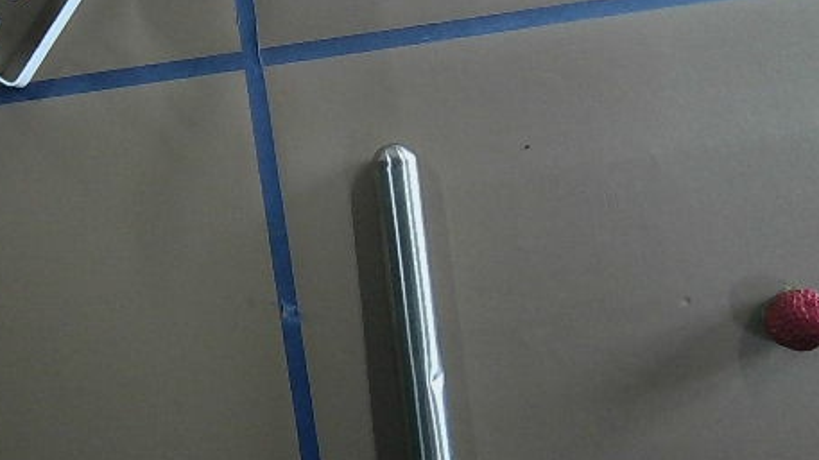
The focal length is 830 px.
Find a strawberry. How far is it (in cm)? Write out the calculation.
Position in the image: (800, 317)
Edges: (802, 289), (802, 349)
Apparent size = 349 - 289 = 60 px
Actual size ≈ 3.0 cm
Distance from the camera = focal length × actual size / apparent size = 830 × 3.0 / 60 = 41.5 cm
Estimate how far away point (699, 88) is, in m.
0.436
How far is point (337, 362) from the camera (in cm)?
42.9
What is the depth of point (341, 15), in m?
0.438
